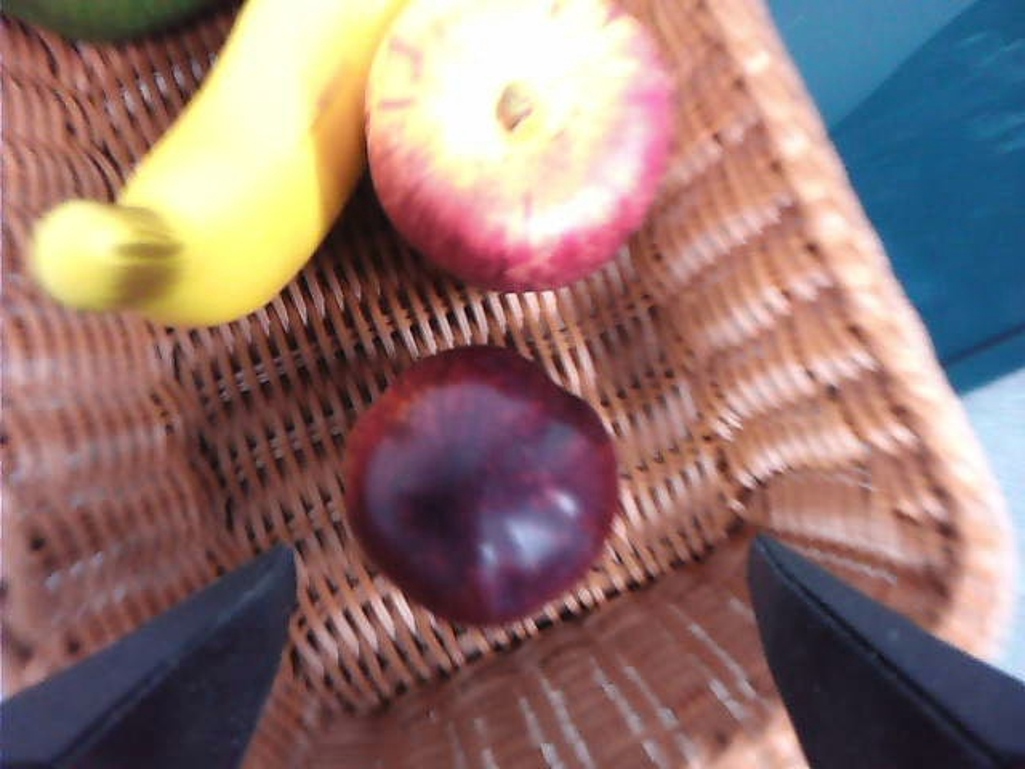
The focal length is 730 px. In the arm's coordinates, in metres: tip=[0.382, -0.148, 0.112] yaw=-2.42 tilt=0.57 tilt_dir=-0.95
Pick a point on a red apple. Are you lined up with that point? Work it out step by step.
Red apple: pixel (516, 135)
Where the gripper would land: (525, 557)
Gap right in the picture ≈ -0.002 m
Gap up in the picture ≈ 0.084 m
Picture right, in the arm's axes = (cos(yaw), sin(yaw)) = (cos(-2.42), sin(-2.42)) = (-0.751, -0.661)
Picture up, in the arm's axes = (-sin(yaw), cos(yaw)) = (0.661, -0.751)
Move = gap right × picture right + gap up × picture up = -0.002 × (-0.751, -0.661) + 0.084 × (0.661, -0.751) = (0.057, -0.062) m
Goal = tip + move = (0.382, -0.148) + (0.057, -0.062) = (0.439, -0.210) m
Distance to move = √(0.057² + (-0.062)²) = 0.084 m
Lined up (within 0.02 m)? 0.084 ≥ 0.02, so no
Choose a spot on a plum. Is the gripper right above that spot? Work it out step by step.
Plum: pixel (479, 483)
Where the gripper would land: (525, 557)
Gap right in the picture ≈ -0.009 m
Gap up in the picture ≈ 0.014 m
Picture right, in the arm's axes = (cos(yaw), sin(yaw)) = (cos(-2.42), sin(-2.42)) = (-0.751, -0.661)
Picture up, in the arm's axes = (-sin(yaw), cos(yaw)) = (0.661, -0.751)
Move = gap right × picture right + gap up × picture up = -0.009 × (-0.751, -0.661) + 0.014 × (0.661, -0.751) = (0.016, -0.005) m
Goal = tip + move = (0.382, -0.148) + (0.016, -0.005) = (0.398, -0.153) m
Distance to move = √(0.016² + (-0.005)²) = 0.017 m
Lined up (within 0.02 m)? 0.017 < 0.02, so yes
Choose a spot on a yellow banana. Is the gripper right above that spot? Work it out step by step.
Yellow banana: pixel (225, 178)
Where the gripper would land: (525, 557)
Gap right in the picture ≈ -0.059 m
Gap up in the picture ≈ 0.073 m
Picture right, in the arm's axes = (cos(yaw), sin(yaw)) = (cos(-2.42), sin(-2.42)) = (-0.751, -0.661)
Picture up, in the arm's axes = (-sin(yaw), cos(yaw)) = (0.661, -0.751)
Move = gap right × picture right + gap up × picture up = -0.059 × (-0.751, -0.661) + 0.073 × (0.661, -0.751) = (0.093, -0.016) m
Goal = tip + move = (0.382, -0.148) + (0.093, -0.016) = (0.475, -0.164) m
Distance to move = √(0.093² + (-0.016)²) = 0.094 m
Lined up (within 0.02 m)? 0.094 ≥ 0.02, so no
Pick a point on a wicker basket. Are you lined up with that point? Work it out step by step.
Wicker basket: pixel (833, 367)
Where the gripper would land: (525, 557)
Gap right in the picture ≈ 0.073 m
Gap up in the picture ≈ 0.042 m
Picture right, in the arm's axes = (cos(yaw), sin(yaw)) = (cos(-2.42), sin(-2.42)) = (-0.751, -0.661)
Picture up, in the arm's axes = (-sin(yaw), cos(yaw)) = (0.661, -0.751)
Move = gap right × picture right + gap up × picture up = 0.073 × (-0.751, -0.661) + 0.042 × (0.661, -0.751) = (-0.027, -0.080) m
Goal = tip + move = (0.382, -0.148) + (-0.027, -0.080) = (0.355, -0.228) m
Distance to move = √((-0.027)² + (-0.080)²) = 0.084 m
Lined up (within 0.02 m)? 0.084 ≥ 0.02, so no
